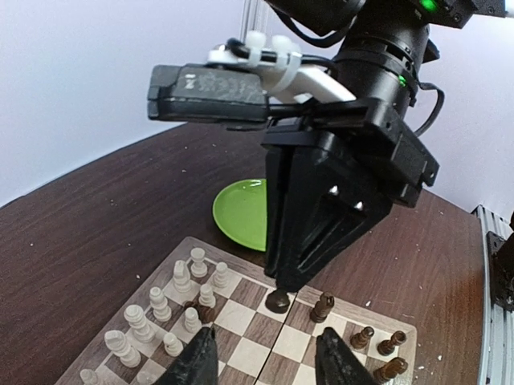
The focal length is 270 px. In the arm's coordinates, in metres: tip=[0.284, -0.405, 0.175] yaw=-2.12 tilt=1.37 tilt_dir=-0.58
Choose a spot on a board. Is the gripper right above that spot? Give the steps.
Board: at (265, 346)
Spot straight below the gripper: below the picture
Gap right in the picture ≈ 0.014 m
Gap up in the picture ≈ 0.056 m
Picture right, in the arm's axes = (cos(yaw), sin(yaw)) = (cos(-2.12), sin(-2.12)) = (-0.522, -0.853)
Picture up, in the arm's axes = (-sin(yaw), cos(yaw)) = (0.853, -0.522)
Move = gap right × picture right + gap up × picture up = 0.014 × (-0.522, -0.853) + 0.056 × (0.853, -0.522) = (0.040, -0.041) m
Goal = tip + move = (0.284, -0.405) + (0.040, -0.041) = (0.324, -0.446) m
Length of the move = √(0.040² + (-0.041)²) = 0.057 m
Lined up (within 0.02 m)? 0.057 ≥ 0.02, so no
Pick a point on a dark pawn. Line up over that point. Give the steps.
Dark pawn: at (386, 346)
Spot straight below the gripper: below the picture
Gap right in the picture ≈ 0.130 m
Gap up in the picture ≈ 0.049 m
Picture right, in the arm's axes = (cos(yaw), sin(yaw)) = (cos(-2.12), sin(-2.12)) = (-0.522, -0.853)
Picture up, in the arm's axes = (-sin(yaw), cos(yaw)) = (0.853, -0.522)
Move = gap right × picture right + gap up × picture up = 0.130 × (-0.522, -0.853) + 0.049 × (0.853, -0.522) = (-0.026, -0.136) m
Goal = tip + move = (0.284, -0.405) + (-0.026, -0.136) = (0.258, -0.541) m
Length of the move = √((-0.026)² + (-0.136)²) = 0.138 m
Lined up before moving (within 0.02 m)? 0.138 ≥ 0.02, so no
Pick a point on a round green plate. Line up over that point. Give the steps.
Round green plate: at (239, 204)
Spot straight below the gripper: below the picture
Gap right in the picture ≈ -0.024 m
Gap up in the picture ≈ 0.271 m
Picture right, in the arm's axes = (cos(yaw), sin(yaw)) = (cos(-2.12), sin(-2.12)) = (-0.522, -0.853)
Picture up, in the arm's axes = (-sin(yaw), cos(yaw)) = (0.853, -0.522)
Move = gap right × picture right + gap up × picture up = -0.024 × (-0.522, -0.853) + 0.271 × (0.853, -0.522) = (0.244, -0.121) m
Goal = tip + move = (0.284, -0.405) + (0.244, -0.121) = (0.528, -0.526) m
Length of the move = √(0.244² + (-0.121)²) = 0.272 m
Lined up before moving (within 0.02 m)? 0.272 ≥ 0.02, so no
